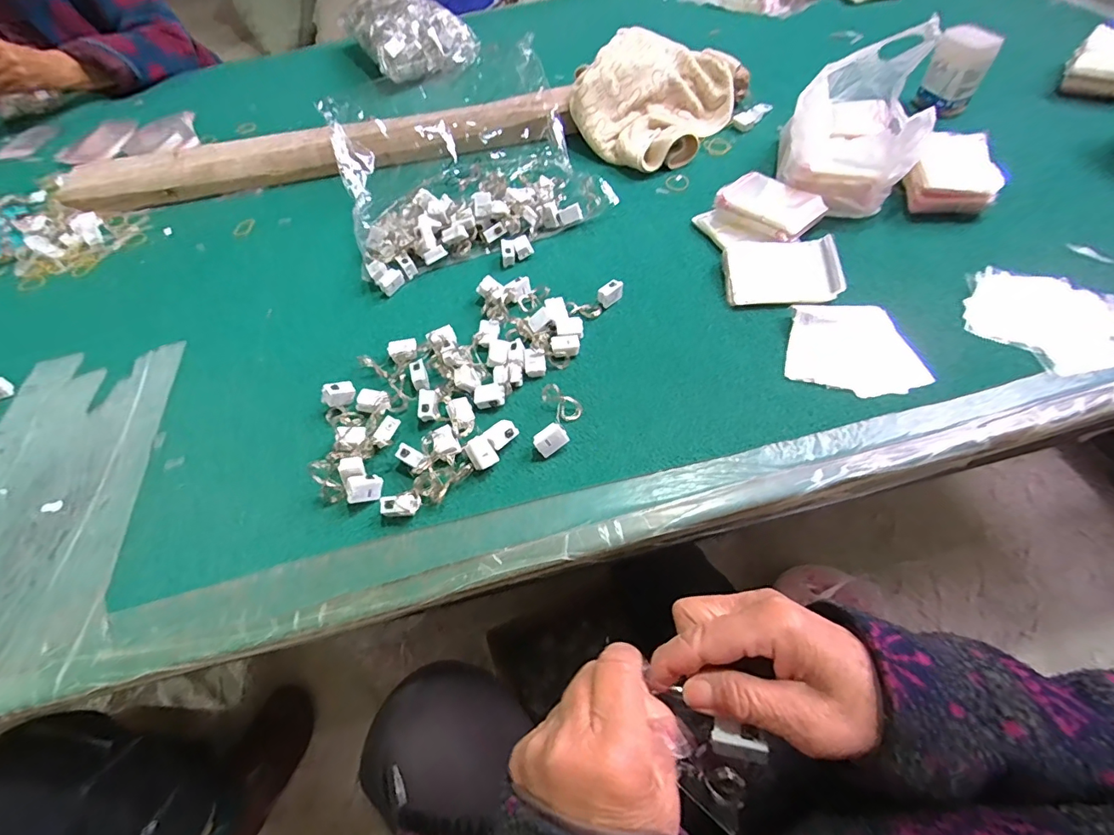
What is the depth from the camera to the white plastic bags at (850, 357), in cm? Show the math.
Edges: (783, 374), (933, 375)
Real size across the view: about 14.0 cm
Size in the image = sqrt((933 - 783)^2 + (375 - 374)^2) = 150 px
Focal length: about 480 px
Depth = focal length * real size / size in the image = 480 * 14.0 / 150 = 44.8 cm
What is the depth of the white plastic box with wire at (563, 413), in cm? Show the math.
Edges: (556, 384), (542, 459)
Real size across the view: about 6.7 cm
Size in the image = sqrt((556 - 542)^2 + (459 - 384)^2) = 76 px
Depth = focal length * real size / size in the image = 480 * 6.7 / 76 = 42.3 cm
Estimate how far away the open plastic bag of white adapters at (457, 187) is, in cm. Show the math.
Edges: (360, 269), (617, 194)
Real size across the view: about 35.8 cm
Size in the image = sqrt((617 - 360)^2 + (269 - 194)^2) = 268 px
Depth = focal length * real size / size in the image = 480 * 35.8 / 268 = 64.1 cm
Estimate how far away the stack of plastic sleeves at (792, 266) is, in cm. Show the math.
Edges: (724, 278), (842, 268)
Real size across the view: about 12.5 cm
Size in the image = sqrt((842 - 724)^2 + (278 - 268)^2) = 118 px
Depth = focal length * real size / size in the image = 480 * 12.5 / 118 = 50.8 cm
